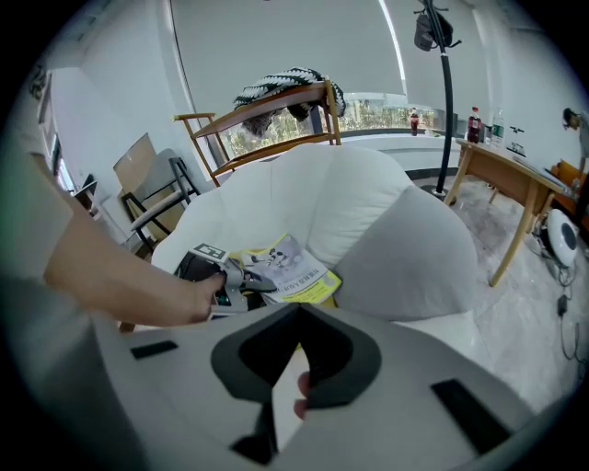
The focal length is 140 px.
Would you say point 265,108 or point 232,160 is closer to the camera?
point 265,108

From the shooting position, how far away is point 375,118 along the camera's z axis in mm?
1020

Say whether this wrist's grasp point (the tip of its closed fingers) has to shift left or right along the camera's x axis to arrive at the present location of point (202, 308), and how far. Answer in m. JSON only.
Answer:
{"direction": "left", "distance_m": 0.112}

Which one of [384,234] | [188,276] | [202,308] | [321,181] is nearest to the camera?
[202,308]

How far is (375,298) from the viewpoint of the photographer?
0.234m

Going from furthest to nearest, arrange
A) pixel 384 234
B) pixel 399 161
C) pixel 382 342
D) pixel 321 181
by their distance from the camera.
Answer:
1. pixel 399 161
2. pixel 321 181
3. pixel 384 234
4. pixel 382 342

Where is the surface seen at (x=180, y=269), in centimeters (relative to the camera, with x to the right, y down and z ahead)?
(-20.0, 5.7, 18.8)

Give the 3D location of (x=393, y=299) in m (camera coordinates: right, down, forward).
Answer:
(0.166, 0.114, 0.205)

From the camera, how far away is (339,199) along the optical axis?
0.373 metres

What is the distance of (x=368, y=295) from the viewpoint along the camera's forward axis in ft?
0.813

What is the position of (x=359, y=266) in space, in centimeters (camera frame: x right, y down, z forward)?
(13.7, 7.2, 30.0)

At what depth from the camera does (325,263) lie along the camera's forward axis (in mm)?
398

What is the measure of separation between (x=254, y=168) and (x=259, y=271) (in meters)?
0.407

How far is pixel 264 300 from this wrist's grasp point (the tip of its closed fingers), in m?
0.243

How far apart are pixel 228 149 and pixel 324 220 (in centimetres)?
128.6

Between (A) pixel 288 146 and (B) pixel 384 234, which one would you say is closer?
(B) pixel 384 234

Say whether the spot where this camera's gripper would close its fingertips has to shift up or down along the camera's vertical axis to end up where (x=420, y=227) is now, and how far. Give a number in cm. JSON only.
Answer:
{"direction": "up", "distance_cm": 6.7}

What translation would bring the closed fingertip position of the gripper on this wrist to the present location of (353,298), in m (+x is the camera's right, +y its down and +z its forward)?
(0.124, 0.084, 0.167)

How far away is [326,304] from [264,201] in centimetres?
39.9

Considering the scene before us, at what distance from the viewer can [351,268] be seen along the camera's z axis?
0.320 m

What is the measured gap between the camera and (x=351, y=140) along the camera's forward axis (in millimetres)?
880

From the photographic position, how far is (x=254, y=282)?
271mm

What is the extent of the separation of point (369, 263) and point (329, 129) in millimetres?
825

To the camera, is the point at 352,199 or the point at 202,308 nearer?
the point at 202,308

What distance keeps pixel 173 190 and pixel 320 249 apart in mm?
1356

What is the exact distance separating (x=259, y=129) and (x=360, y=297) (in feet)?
3.289

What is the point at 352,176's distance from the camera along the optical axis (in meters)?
0.355
